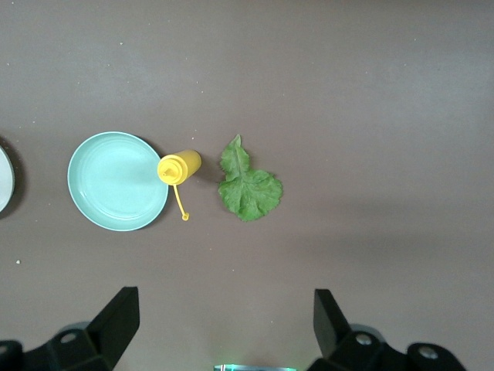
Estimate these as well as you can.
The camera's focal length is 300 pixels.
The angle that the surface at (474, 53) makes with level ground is 0 degrees.
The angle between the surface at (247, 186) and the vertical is 85 degrees.
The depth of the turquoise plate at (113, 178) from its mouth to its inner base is 1.8cm.
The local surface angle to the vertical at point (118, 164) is 89 degrees.
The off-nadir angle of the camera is 12 degrees.
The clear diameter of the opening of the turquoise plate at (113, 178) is 18.2cm.
